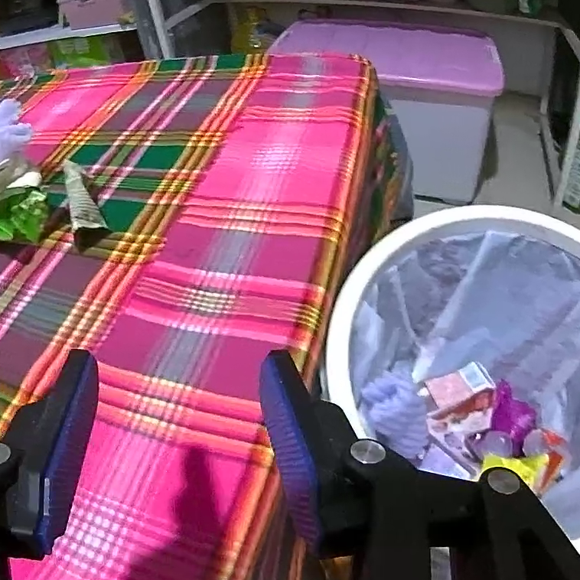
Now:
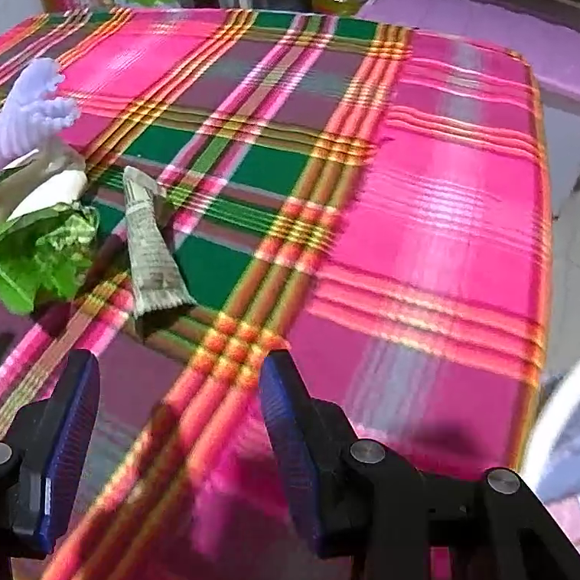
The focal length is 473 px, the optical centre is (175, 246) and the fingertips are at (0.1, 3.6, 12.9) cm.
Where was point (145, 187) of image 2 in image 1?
[79, 170]
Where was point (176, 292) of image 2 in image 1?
[97, 223]
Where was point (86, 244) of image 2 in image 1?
[42, 203]
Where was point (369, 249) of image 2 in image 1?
[218, 188]
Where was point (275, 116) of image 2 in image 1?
[166, 127]
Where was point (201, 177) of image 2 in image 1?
[115, 169]
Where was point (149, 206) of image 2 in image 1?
[81, 179]
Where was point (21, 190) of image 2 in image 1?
out of view
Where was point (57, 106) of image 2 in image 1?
[20, 128]
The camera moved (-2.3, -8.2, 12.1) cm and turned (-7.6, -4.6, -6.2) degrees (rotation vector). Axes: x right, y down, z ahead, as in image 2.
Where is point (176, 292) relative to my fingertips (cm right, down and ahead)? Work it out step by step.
Same point in image 1: (97, 223)
Lens distortion: small
Without the rotation = (97, 223) rotated by (7.6, 4.6, 6.2) degrees = (141, 154)
Parallax in y = 154 - 292 = -138 px
Pixels from centre = 154 - 246 = -92 px
Depth = (focal length * move down - pixels from centre * move ahead) / parallax = (473 * (-8.2) - (-92) * 12.1) / (-138) = (-3878.6 - (-1113.2)) / (-138) = -2765.4 / (-138) = 20.0 cm
Right of the camera = (x - centre x) * depth / focal length = (176 - 175) * 20.0 / 473 = 0.0 cm
Down from the camera = (y - centre y) * depth / focal length = (292 - 246) * 20.0 / 473 = 1.9 cm
From the fingertips = (right, down, depth) - fingertips = (0.0, 1.9, 20.0) - (0.1, 3.6, 12.9) = (-0.1, -1.7, 7.1) cm
If I closed now, would that point be between the fingertips? no
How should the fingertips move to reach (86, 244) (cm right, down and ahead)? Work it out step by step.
Same point in image 1: (42, 203)
Lens distortion: small
Without the rotation = (42, 203) rotated by (7.6, 4.6, 6.2) degrees = (88, 128)
Parallax in y = 128 - 244 = -116 px
Pixels from centre = 128 - 246 = -118 px
Depth = (focal length * move down - pixels from centre * move ahead) / parallax = (473 * (-8.2) - (-118) * 12.1) / (-116) = (-3878.6 - (-1427.8)) / (-116) = -2450.8 / (-116) = 21.1 cm
Right of the camera = (x - centre x) * depth / focal length = (86 - 175) * 21.1 / 473 = -4.0 cm
Down from the camera = (y - centre y) * depth / focal length = (244 - 246) * 21.1 / 473 = -0.1 cm
From the fingertips = (right, down, depth) - fingertips = (-4.0, -0.1, 21.1) - (0.1, 3.6, 12.9) = (-4.1, -3.7, 8.2) cm
If I closed now, would that point be between the fingertips? no
